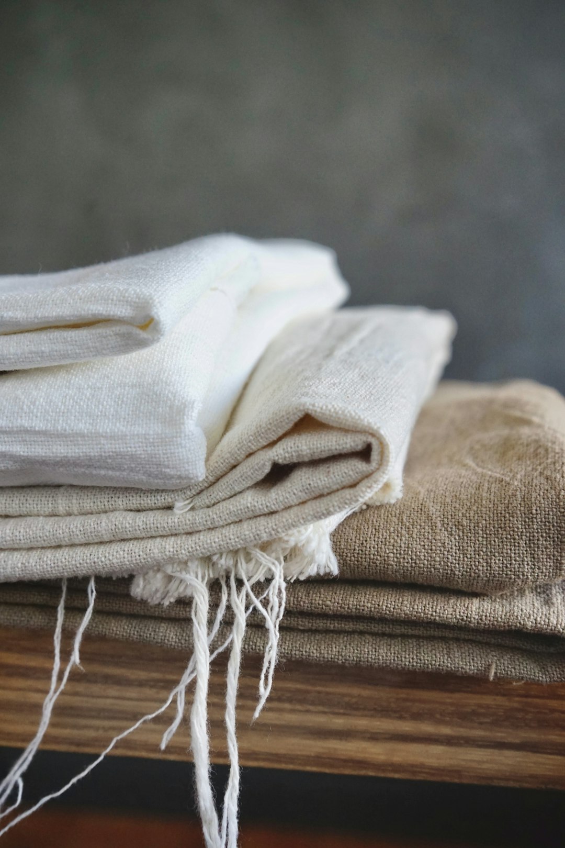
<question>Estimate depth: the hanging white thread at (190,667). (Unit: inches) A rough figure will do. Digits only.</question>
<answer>12</answer>
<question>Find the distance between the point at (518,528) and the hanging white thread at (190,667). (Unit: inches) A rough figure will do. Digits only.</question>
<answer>5</answer>
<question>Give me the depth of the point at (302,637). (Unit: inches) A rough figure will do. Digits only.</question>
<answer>12</answer>
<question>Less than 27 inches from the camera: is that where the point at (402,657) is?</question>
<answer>Yes.</answer>
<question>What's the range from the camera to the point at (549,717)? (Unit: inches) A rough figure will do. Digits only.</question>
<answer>12</answer>
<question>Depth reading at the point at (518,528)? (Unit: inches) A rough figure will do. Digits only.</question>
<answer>12</answer>
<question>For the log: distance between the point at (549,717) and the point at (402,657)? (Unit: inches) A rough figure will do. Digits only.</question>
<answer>2</answer>
